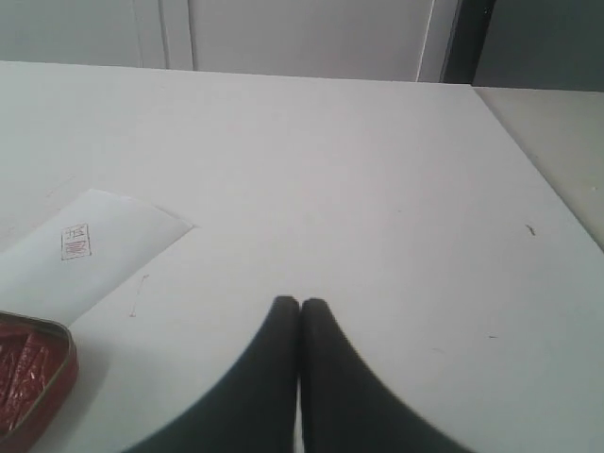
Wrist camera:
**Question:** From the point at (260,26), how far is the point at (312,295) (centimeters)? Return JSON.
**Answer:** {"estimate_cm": 92.6}

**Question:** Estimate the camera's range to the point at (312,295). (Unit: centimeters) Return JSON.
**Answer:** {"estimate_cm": 10.3}

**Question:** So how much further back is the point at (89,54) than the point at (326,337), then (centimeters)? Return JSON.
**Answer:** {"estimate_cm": 88.3}

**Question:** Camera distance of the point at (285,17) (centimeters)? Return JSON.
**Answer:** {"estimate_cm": 92.9}

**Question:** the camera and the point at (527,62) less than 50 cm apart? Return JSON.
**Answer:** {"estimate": false}

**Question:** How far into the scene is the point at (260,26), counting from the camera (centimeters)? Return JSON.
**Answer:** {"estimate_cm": 94.2}

